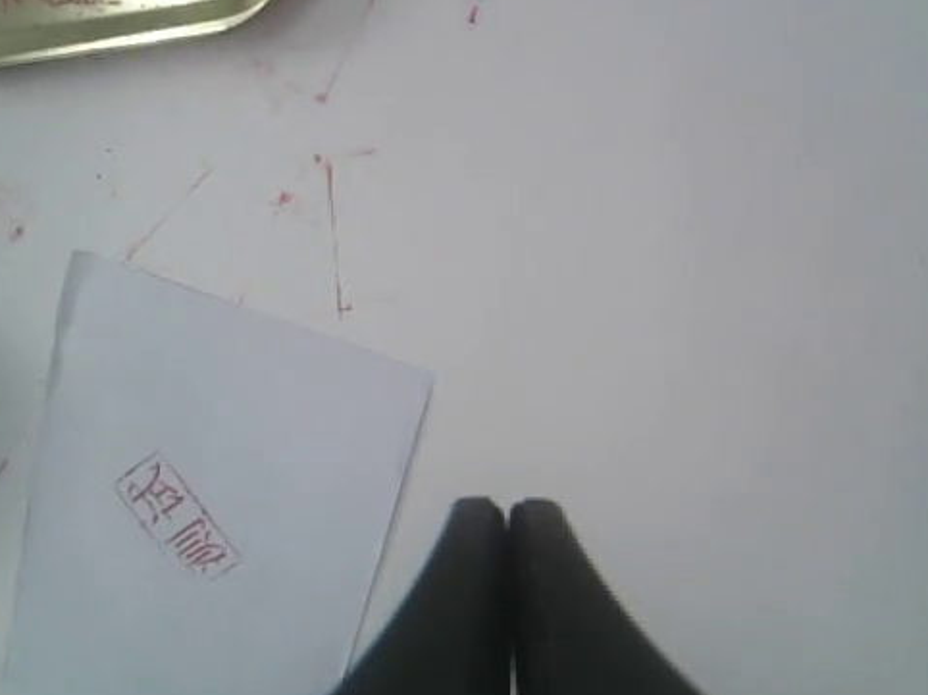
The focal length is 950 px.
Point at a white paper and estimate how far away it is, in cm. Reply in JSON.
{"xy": [228, 447], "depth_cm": 26.3}
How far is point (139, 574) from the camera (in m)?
0.28
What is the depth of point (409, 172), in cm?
24.1
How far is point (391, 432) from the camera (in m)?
0.25
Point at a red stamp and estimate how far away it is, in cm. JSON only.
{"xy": [154, 491], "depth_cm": 27.0}
